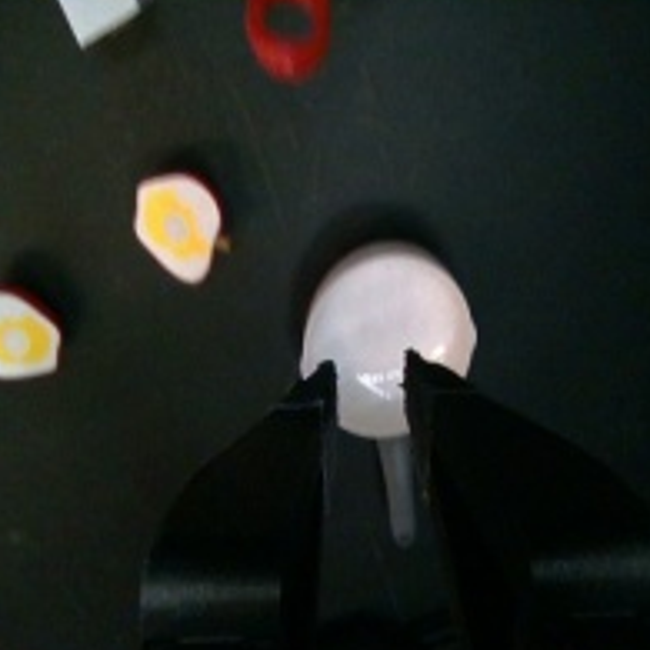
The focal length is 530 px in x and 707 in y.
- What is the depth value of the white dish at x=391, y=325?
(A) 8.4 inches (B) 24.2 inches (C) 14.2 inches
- C
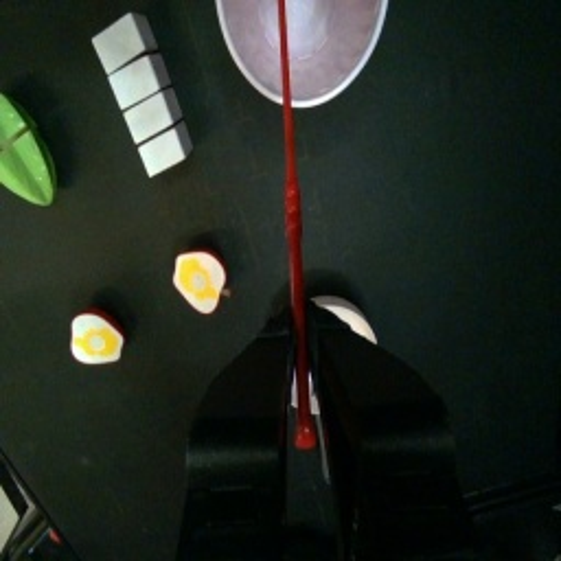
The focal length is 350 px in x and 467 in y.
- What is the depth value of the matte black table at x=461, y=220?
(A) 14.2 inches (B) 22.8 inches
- A
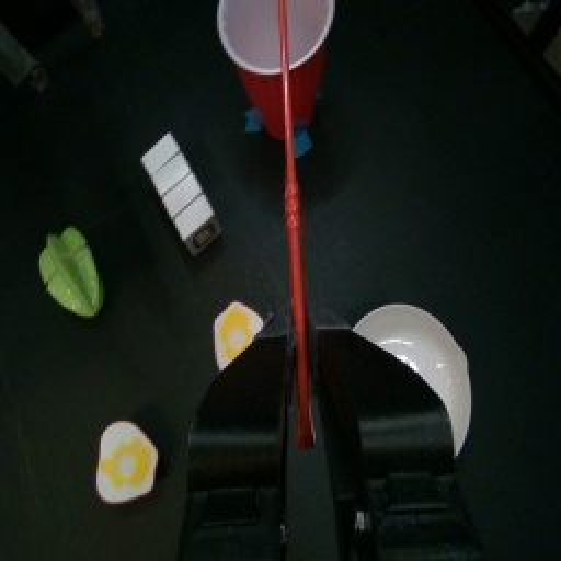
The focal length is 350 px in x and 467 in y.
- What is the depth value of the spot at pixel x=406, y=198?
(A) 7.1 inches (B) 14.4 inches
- B
